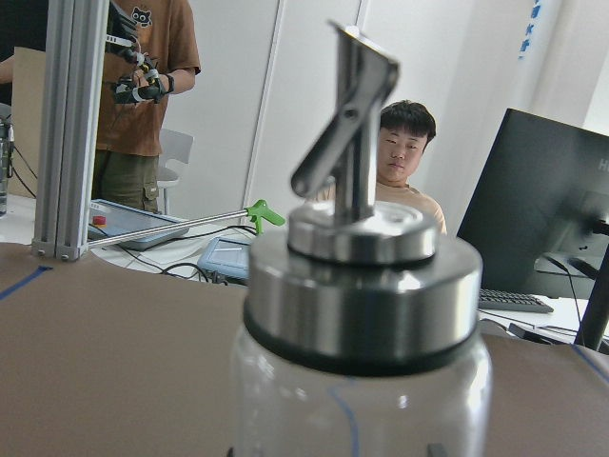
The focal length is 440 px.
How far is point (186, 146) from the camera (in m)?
2.235
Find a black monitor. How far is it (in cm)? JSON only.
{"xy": [540, 199], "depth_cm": 76.9}
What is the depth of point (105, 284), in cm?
59.0
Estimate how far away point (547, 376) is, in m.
0.603
